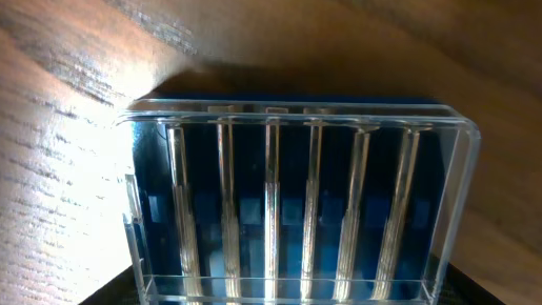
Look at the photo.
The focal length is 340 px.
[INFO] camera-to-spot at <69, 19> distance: 2.9 inches
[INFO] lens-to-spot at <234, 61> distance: 3.0 inches
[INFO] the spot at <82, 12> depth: 2.9 inches
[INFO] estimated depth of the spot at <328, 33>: 2.8 inches
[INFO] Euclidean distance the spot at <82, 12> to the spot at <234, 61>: 1.3 inches
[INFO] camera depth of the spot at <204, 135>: 2.9 inches
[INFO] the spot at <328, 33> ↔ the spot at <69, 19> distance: 2.2 inches
